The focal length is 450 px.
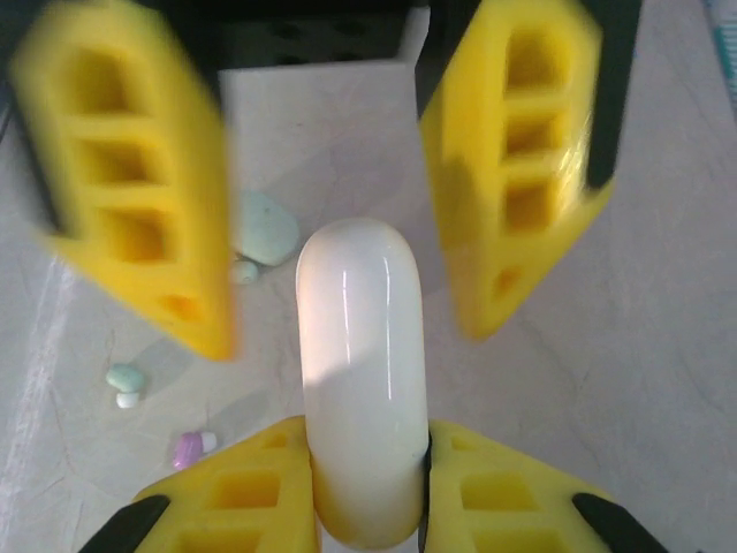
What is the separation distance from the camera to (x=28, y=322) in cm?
27.7

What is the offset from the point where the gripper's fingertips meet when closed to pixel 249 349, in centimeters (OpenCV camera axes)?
(-7.9, 1.3, 21.3)

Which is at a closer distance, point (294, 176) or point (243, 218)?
point (243, 218)

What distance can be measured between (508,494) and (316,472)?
3.0cm

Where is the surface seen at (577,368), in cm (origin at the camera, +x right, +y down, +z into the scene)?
(17.6, 7.4, 36.9)

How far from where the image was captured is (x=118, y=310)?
292mm

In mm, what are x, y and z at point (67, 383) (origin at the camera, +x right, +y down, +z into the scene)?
(-180, 64, 272)

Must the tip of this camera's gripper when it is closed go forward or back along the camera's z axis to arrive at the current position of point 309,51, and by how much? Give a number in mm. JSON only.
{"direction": "forward", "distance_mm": 24}

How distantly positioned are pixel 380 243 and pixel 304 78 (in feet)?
1.17

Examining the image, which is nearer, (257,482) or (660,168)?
(257,482)

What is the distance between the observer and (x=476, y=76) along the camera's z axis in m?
0.07

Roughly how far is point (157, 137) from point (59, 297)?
0.27 m

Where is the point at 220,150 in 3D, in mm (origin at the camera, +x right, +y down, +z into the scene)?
(-26, -24, 84)

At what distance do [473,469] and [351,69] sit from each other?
0.40m

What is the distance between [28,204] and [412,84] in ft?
1.05

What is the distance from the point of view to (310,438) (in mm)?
77

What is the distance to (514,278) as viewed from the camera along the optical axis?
0.279 feet

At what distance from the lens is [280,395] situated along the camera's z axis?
0.992ft

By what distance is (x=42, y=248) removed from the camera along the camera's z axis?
292 mm

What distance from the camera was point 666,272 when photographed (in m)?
0.43

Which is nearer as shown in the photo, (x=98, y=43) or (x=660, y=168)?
(x=98, y=43)

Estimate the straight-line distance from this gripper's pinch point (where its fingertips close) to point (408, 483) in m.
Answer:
0.02

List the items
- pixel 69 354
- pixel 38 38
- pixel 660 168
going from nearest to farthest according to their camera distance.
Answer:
1. pixel 38 38
2. pixel 69 354
3. pixel 660 168

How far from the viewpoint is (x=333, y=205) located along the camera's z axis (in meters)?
0.36

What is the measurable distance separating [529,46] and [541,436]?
1.087ft

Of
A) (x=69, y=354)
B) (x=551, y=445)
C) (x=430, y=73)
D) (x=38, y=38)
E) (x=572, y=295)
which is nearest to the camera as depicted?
(x=38, y=38)

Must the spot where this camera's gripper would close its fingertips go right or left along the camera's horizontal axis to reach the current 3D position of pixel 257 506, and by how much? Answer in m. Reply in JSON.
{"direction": "left", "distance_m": 0.018}
